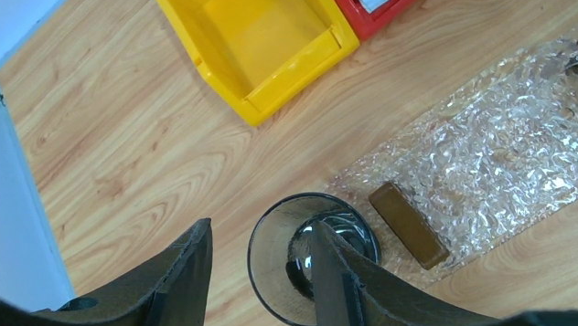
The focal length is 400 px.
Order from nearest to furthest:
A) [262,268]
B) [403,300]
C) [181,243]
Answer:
[403,300] < [181,243] < [262,268]

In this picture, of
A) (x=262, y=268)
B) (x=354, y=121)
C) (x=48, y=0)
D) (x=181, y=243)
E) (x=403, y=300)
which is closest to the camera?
(x=403, y=300)

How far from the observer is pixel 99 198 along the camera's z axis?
0.444 metres

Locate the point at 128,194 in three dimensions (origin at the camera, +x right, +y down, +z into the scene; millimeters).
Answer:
(-180, 35, 432)

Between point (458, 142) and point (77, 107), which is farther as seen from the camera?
point (77, 107)

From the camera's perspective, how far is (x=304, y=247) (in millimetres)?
306

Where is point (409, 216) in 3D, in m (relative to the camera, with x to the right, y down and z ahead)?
(0.076, 0.034, 0.254)

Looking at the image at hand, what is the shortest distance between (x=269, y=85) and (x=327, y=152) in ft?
0.264

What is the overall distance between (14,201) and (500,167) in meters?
0.572

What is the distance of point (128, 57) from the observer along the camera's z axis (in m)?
0.466

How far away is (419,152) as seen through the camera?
0.337m

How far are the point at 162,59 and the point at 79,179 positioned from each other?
17.6 centimetres

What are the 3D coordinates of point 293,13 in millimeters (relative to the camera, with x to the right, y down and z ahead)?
(3, -148, 400)

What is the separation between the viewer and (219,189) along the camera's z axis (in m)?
0.395

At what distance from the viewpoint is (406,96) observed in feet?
1.151

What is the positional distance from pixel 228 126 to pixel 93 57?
0.725 feet

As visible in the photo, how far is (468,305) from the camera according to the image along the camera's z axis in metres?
0.307

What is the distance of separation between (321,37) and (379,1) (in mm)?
53

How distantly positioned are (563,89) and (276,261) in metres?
0.251

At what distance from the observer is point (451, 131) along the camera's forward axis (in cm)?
33.2

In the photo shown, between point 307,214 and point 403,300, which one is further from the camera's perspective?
point 307,214

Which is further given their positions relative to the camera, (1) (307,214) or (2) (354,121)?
(2) (354,121)

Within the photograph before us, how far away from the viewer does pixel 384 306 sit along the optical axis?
7.3cm
